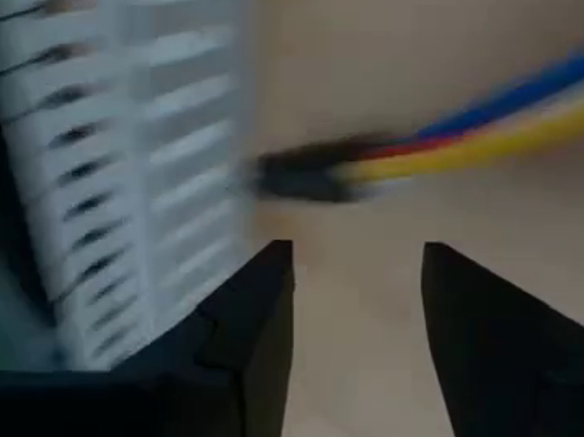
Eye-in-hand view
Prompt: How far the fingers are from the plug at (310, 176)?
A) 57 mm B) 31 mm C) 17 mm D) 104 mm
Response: B)

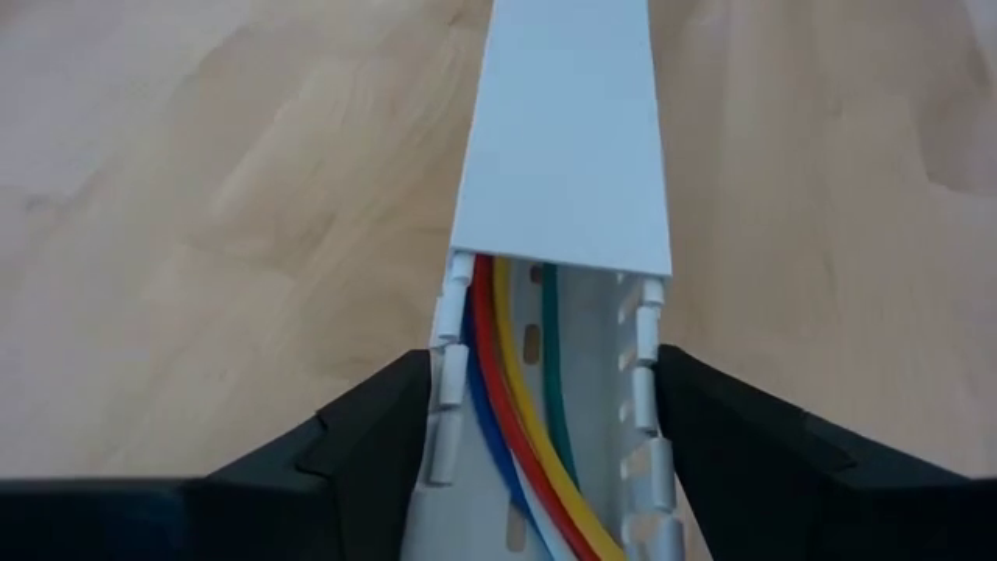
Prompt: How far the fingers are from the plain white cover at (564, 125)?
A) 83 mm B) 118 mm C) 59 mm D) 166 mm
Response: C)

